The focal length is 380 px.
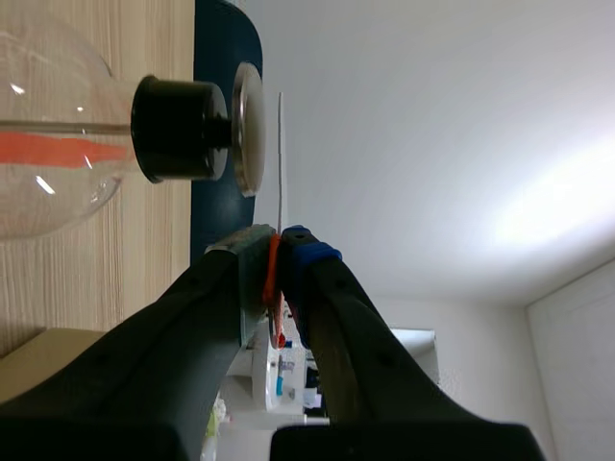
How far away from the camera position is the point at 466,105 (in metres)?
1.14

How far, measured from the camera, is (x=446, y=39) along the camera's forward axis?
965mm

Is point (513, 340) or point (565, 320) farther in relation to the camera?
point (513, 340)

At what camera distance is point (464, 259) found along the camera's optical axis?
79.24 inches

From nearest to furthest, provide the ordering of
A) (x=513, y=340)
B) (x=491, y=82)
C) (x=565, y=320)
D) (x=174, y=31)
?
(x=174, y=31), (x=491, y=82), (x=565, y=320), (x=513, y=340)

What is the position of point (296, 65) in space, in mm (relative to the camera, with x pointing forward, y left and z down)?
(1062, 47, -461)

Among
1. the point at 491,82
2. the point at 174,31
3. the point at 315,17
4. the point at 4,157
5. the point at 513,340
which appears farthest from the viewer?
the point at 513,340

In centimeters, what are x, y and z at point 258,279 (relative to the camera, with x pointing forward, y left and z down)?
(11.5, 1.6, 1.5)

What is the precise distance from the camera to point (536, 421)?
2243 mm

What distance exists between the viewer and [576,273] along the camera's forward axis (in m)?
2.04

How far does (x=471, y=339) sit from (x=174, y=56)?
8.316ft

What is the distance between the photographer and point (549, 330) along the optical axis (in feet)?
7.51

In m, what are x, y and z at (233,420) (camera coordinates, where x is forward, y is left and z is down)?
(2.229, 0.473, 1.149)

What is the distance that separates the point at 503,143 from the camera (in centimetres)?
125.8

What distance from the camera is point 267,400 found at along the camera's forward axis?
2.12 meters

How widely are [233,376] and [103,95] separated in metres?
2.44

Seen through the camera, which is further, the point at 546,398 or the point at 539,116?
the point at 546,398

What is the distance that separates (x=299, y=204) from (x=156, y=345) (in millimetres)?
1598

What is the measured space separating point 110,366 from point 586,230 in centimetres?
205.0

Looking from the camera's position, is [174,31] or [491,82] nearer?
[174,31]

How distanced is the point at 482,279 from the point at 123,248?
221.0 centimetres

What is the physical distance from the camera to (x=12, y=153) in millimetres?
120

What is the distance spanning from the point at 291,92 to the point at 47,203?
1.09m
